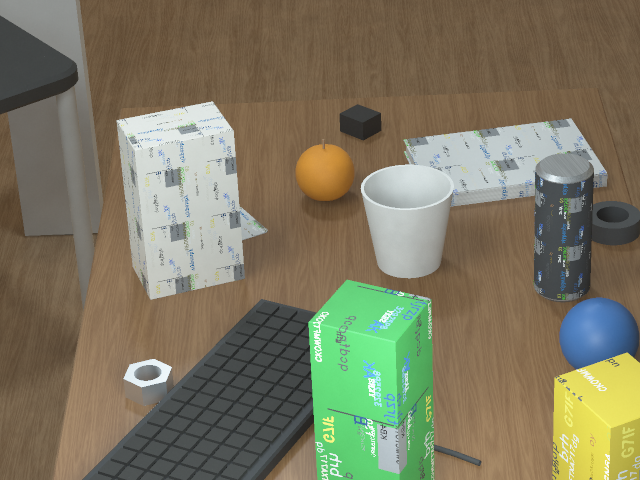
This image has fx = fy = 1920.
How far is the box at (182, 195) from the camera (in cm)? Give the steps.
Physical size ≈ 17.4 cm
Edges: (173, 109), (193, 289)
Size in the image = √((193 − 173)² + (289 − 109)²) = 181 px
Distance = focal length × physical size ÷ size in the image = 1920 × 17.4 ÷ 181 = 184.6 cm
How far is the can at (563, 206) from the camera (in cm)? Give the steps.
Physical size ≈ 14.0 cm
Edges: (562, 301), (564, 153)
Size in the image = √((564 − 562)² + (301 − 153)²) = 148 px
Distance = focal length × physical size ÷ size in the image = 1920 × 14.0 ÷ 148 = 181.6 cm
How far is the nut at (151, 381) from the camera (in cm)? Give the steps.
Physical size ≈ 4.3 cm
Edges: (124, 385), (172, 379)
Size in the image = √((172 − 124)² + (385 − 379)²) = 48 px
Distance = focal length × physical size ÷ size in the image = 1920 × 4.3 ÷ 48 = 172.0 cm
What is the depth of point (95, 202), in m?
3.158
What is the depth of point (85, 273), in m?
2.831
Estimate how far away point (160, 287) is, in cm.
183.0
